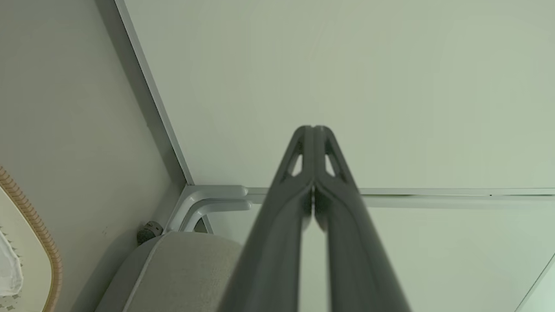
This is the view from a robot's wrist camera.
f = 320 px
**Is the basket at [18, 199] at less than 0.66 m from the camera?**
yes

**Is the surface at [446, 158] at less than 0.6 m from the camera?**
no

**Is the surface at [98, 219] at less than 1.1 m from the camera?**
yes

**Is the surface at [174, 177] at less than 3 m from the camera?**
yes

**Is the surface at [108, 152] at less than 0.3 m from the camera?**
no

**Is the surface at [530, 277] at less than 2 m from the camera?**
yes

